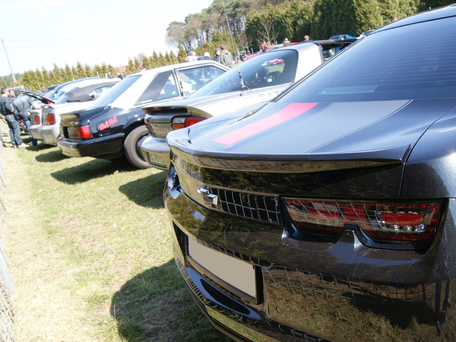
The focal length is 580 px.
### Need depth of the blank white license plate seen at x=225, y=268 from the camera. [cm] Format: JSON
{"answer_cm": 212.9}

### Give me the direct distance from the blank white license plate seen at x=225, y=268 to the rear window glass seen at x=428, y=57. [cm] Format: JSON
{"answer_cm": 114.3}

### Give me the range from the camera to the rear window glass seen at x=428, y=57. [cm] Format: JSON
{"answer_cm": 229.4}

